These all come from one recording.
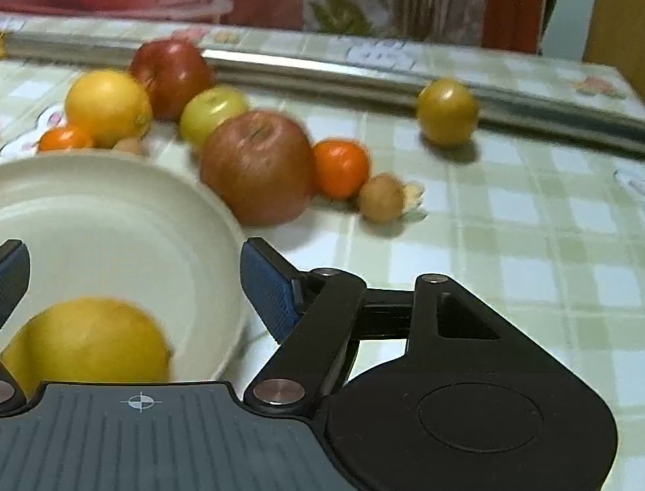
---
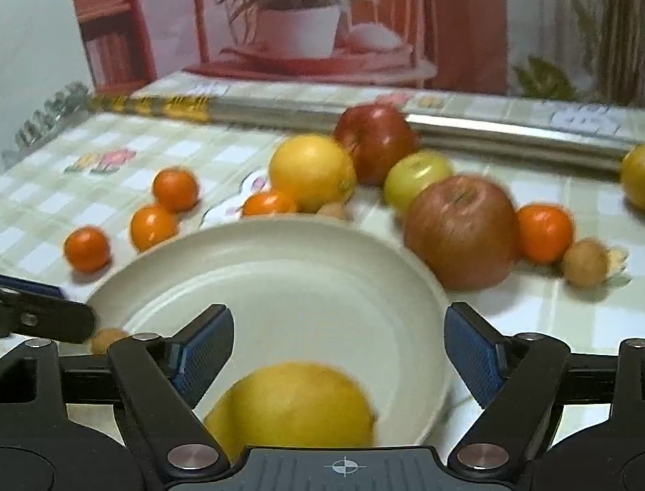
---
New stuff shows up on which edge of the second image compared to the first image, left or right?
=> left
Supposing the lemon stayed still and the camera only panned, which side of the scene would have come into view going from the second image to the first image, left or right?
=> right
